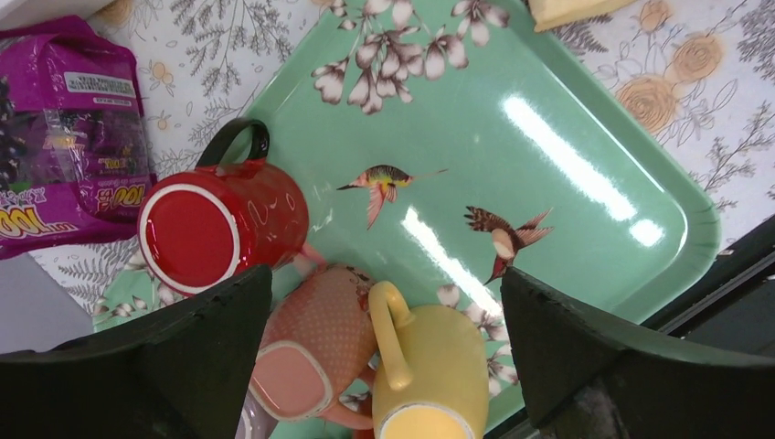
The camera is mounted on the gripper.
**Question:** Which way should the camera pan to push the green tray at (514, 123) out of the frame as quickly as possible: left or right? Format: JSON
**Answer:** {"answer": "left"}

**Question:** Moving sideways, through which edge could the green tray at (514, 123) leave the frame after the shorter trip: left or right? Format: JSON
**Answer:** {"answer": "right"}

